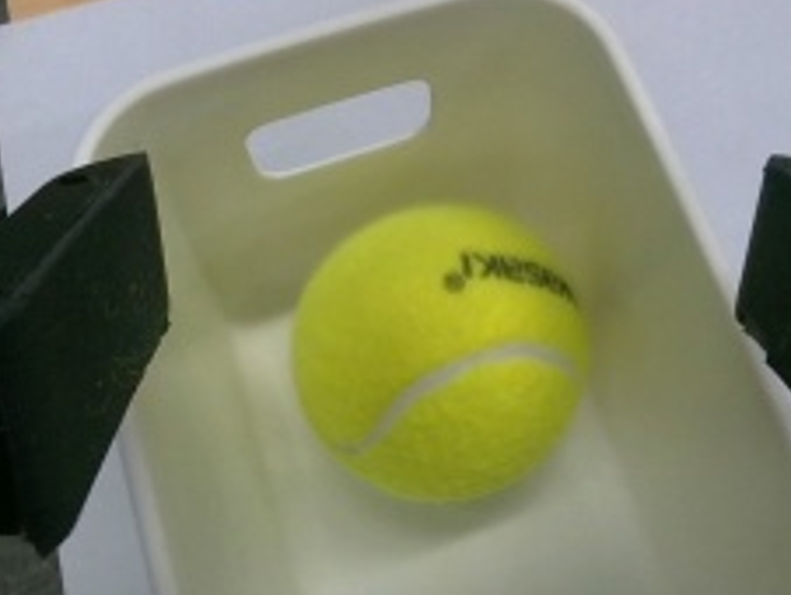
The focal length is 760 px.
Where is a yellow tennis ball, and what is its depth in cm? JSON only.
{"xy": [439, 327], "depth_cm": 14.6}
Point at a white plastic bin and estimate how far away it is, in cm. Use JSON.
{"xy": [649, 572], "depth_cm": 18.4}
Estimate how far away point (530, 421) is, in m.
0.15
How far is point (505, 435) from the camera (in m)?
0.15
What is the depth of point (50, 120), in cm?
24.7
